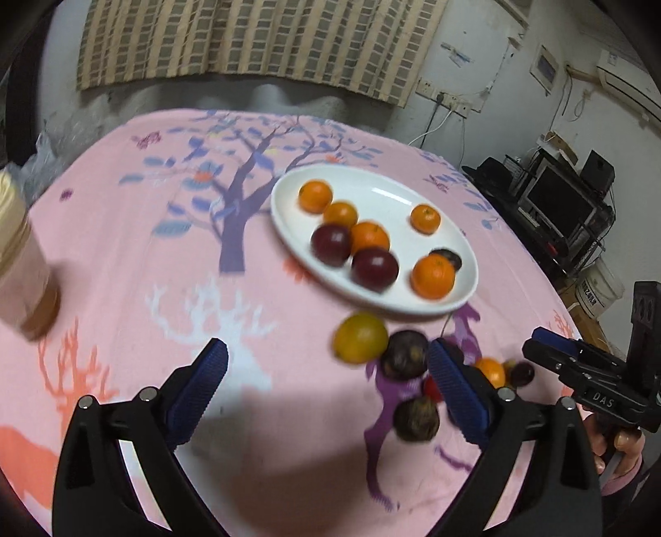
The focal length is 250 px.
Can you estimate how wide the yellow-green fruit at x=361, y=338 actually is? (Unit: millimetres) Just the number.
41

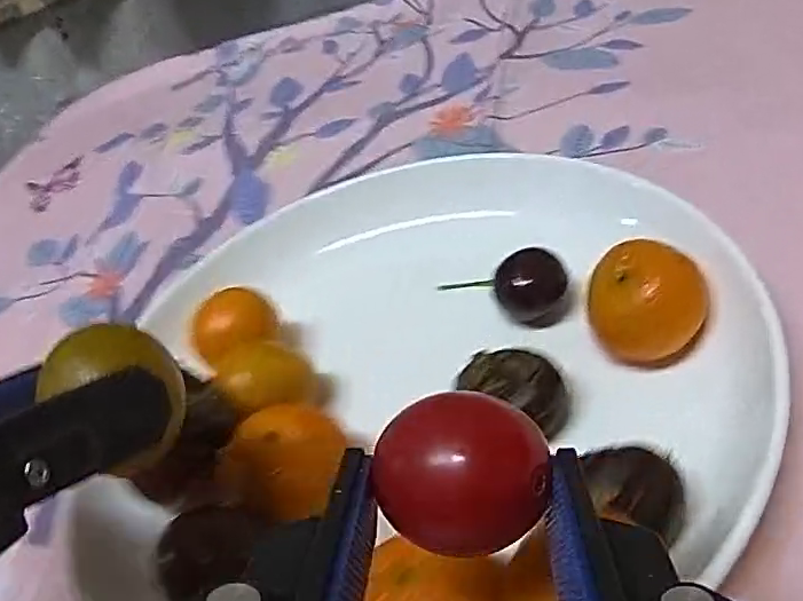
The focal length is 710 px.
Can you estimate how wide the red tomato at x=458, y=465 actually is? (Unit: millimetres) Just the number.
30

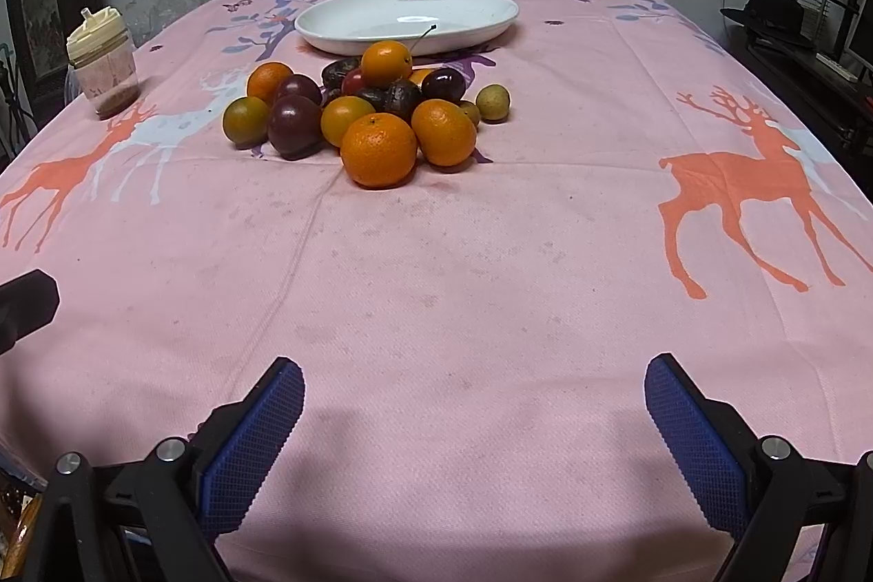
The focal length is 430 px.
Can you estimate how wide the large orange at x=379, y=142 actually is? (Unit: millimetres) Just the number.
45

